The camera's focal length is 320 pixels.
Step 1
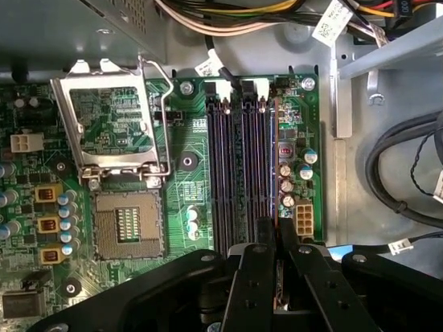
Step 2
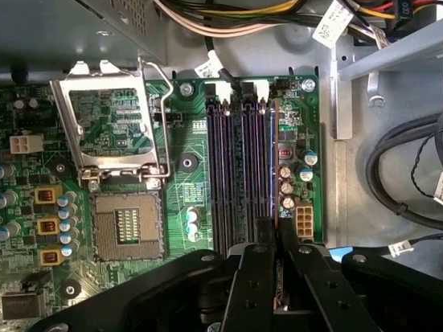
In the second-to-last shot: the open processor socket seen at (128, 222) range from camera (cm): 19.0
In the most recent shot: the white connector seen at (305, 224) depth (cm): 18.5
